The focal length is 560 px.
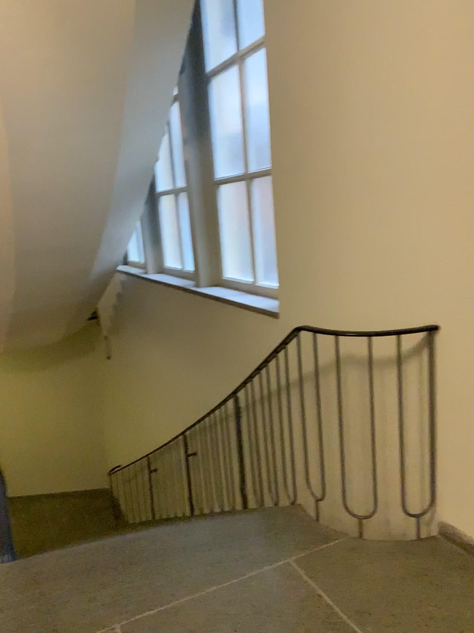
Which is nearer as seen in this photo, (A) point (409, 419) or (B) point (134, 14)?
(A) point (409, 419)

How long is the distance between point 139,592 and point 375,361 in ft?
4.72

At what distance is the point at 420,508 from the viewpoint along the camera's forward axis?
8.26 ft

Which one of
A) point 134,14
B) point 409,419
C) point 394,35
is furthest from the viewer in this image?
point 134,14

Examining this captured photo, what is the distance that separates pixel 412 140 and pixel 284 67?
1127mm

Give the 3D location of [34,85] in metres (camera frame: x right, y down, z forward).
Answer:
(-1.22, -1.39, 3.33)

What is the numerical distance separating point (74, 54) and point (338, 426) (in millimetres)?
2591

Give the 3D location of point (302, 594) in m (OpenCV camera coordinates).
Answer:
(0.24, 1.04, 2.09)

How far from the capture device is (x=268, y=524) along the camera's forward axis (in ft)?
8.44

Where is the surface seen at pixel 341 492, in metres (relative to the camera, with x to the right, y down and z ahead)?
(0.58, 0.98, 3.11)

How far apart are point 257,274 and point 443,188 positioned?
2566 mm

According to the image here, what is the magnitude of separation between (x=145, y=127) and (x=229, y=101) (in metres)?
0.75

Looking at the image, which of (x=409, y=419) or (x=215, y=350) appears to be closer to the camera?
(x=409, y=419)

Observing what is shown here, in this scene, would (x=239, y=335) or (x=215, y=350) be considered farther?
(x=215, y=350)

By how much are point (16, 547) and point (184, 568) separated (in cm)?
84

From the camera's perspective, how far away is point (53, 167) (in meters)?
4.08

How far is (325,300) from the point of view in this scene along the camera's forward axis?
119 inches

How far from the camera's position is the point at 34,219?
4.59 m

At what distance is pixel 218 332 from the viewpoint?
4.54 meters

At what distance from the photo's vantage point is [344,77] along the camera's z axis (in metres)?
2.58

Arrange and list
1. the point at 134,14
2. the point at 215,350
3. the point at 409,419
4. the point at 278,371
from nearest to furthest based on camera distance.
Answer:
the point at 409,419
the point at 134,14
the point at 278,371
the point at 215,350

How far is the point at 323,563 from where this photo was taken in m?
2.26

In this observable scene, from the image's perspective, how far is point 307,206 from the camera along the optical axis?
3.04 meters
